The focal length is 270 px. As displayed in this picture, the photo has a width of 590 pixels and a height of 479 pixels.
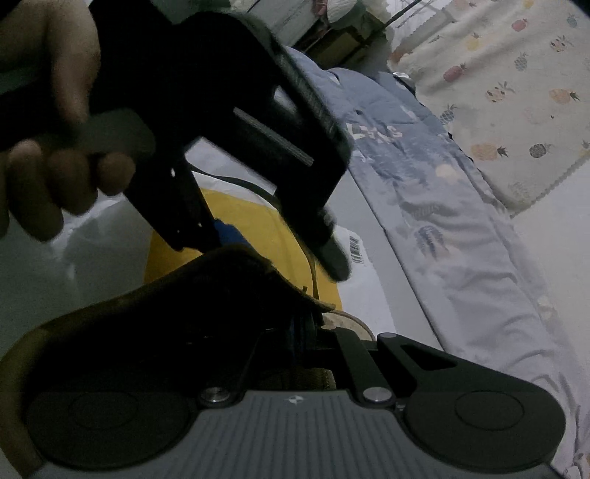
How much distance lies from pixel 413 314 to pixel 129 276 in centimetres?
42.0

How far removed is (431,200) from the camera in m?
0.655

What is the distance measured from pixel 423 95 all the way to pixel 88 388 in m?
1.552

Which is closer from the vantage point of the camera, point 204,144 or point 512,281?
point 204,144

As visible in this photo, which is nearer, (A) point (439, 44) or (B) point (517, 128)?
(B) point (517, 128)

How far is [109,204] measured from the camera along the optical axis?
157 millimetres

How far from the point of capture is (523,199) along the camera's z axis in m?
0.877

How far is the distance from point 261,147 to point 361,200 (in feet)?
1.404

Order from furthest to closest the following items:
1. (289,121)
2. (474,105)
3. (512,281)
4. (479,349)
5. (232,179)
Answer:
1. (474,105)
2. (512,281)
3. (479,349)
4. (232,179)
5. (289,121)

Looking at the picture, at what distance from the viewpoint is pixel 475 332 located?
1.759 feet

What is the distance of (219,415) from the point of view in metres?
0.048

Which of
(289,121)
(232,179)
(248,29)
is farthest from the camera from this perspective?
(232,179)

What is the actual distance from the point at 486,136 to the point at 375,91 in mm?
566

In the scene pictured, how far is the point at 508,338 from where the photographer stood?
523 millimetres

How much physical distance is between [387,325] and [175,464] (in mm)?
301

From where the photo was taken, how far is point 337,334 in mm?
95

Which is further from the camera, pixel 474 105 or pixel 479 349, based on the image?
pixel 474 105

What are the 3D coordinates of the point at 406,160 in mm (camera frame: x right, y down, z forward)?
(332, -267, 754)

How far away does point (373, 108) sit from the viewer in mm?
929

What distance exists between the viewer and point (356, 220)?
442 mm

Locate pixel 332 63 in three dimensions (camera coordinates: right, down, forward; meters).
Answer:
(0.210, -1.074, 1.318)

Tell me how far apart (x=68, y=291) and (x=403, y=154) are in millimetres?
868

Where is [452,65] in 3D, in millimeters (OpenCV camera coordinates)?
(812, -955, 1018)
